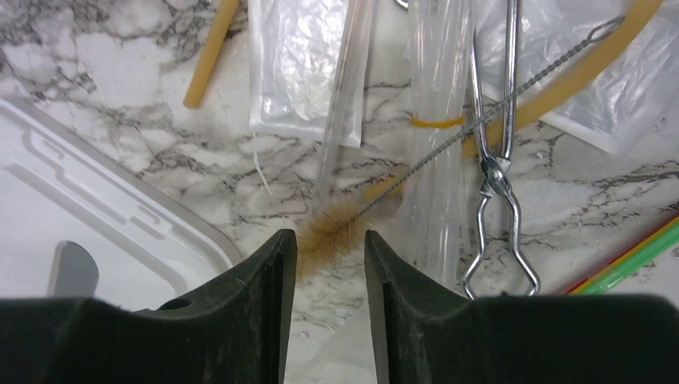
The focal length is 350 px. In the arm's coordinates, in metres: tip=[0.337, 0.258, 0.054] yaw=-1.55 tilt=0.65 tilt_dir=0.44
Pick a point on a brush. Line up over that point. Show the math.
Brush: at (331, 234)
Where the gripper would land: (352, 210)
Gap right in the picture ≈ -0.012 m
Gap up in the picture ≈ -0.015 m
Picture right, in the arm's axes = (cos(yaw), sin(yaw)) = (cos(-1.55), sin(-1.55)) = (0.021, -1.000)
Picture up, in the arm's axes = (-sin(yaw), cos(yaw)) = (1.000, 0.021)
Move = gap right × picture right + gap up × picture up = -0.012 × (0.021, -1.000) + (-0.015) × (1.000, 0.021) = (-0.015, 0.012) m
Goal = tip + move = (0.337, 0.258) + (-0.015, 0.012) = (0.322, 0.270) m
Distance to move = √((-0.015)² + 0.012²) = 0.019 m
Lined up already (within 0.02 m)? 0.019 < 0.02, so yes
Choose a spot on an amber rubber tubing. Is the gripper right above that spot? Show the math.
Amber rubber tubing: at (607, 51)
Where the gripper would land: (352, 210)
Gap right in the picture ≈ 0.100 m
Gap up in the picture ≈ 0.074 m
Picture right, in the arm's axes = (cos(yaw), sin(yaw)) = (cos(-1.55), sin(-1.55)) = (0.021, -1.000)
Picture up, in the arm's axes = (-sin(yaw), cos(yaw)) = (1.000, 0.021)
Move = gap right × picture right + gap up × picture up = 0.100 × (0.021, -1.000) + 0.074 × (1.000, 0.021) = (0.076, -0.098) m
Goal = tip + move = (0.337, 0.258) + (0.076, -0.098) = (0.413, 0.160) m
Distance to move = √(0.076² + (-0.098)²) = 0.124 m
Lined up (within 0.02 m)? 0.124 ≥ 0.02, so no
